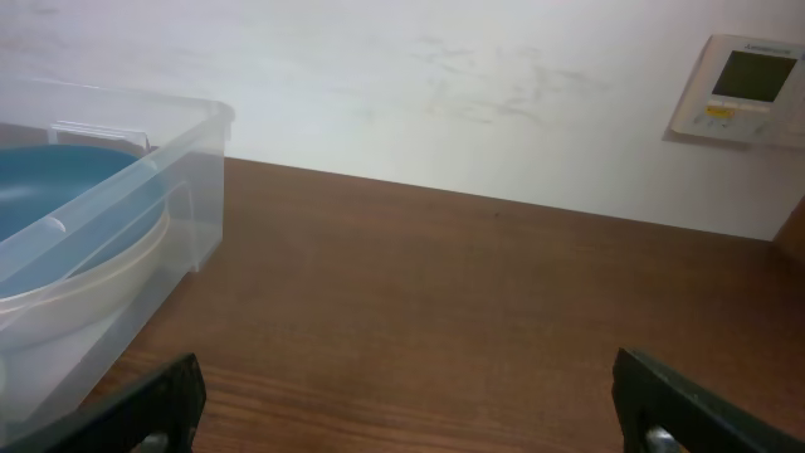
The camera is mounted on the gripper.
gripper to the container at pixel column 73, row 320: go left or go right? Going by the photo, left.
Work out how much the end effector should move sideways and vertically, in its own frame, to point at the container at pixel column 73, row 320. Shift 0.199 metres to the left and 0.084 metres down.
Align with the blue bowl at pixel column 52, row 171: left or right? Looks like left.
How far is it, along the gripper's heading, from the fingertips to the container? Around 0.127 metres to go.
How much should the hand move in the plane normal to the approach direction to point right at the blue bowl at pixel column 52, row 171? In the tool frame, pointing the fingers straight at the blue bowl at pixel column 52, row 171 calls for a shift of 0.322 metres to the left and 0.039 metres down.
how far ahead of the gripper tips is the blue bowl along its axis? 0.285 metres from the fingertips.
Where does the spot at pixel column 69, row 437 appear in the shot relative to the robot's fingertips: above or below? In the shot, the spot at pixel column 69, row 437 is below the robot's fingertips.
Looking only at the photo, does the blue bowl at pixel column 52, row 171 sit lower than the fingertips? No.
